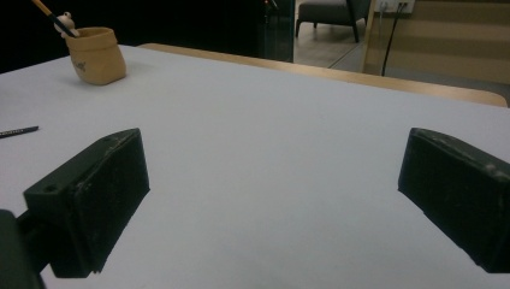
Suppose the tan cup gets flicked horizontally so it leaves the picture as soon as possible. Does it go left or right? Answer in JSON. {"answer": "left"}
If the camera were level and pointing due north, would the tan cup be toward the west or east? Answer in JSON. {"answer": "west"}
